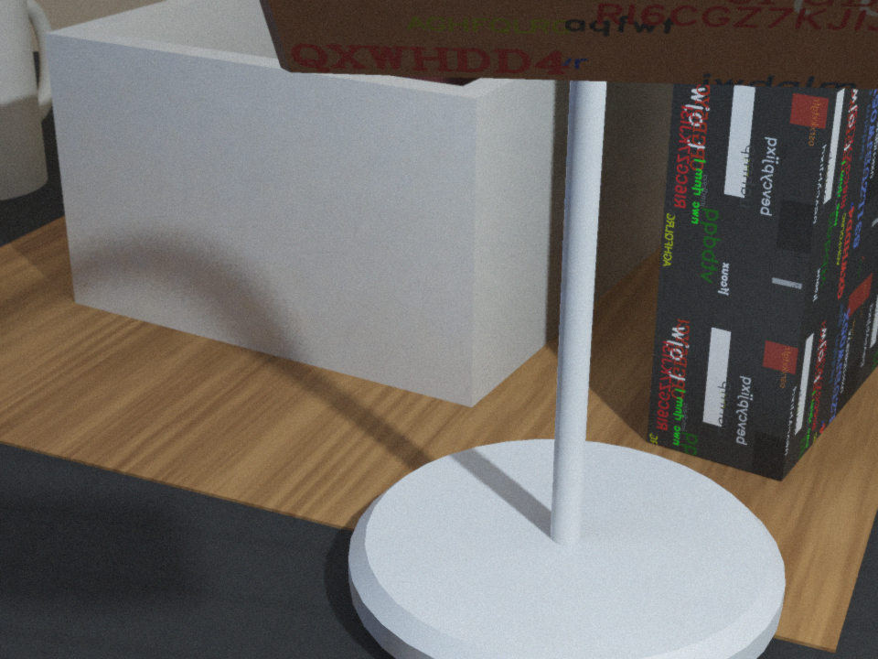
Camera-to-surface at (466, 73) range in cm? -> 19.2 centimetres.
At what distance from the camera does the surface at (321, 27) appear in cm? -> 18.3 centimetres.
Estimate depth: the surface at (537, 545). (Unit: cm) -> 41.3 centimetres.
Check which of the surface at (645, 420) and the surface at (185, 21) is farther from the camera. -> The surface at (185, 21).
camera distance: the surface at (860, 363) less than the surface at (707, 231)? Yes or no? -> No.
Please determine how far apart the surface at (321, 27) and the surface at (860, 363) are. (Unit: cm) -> 40.0 centimetres.
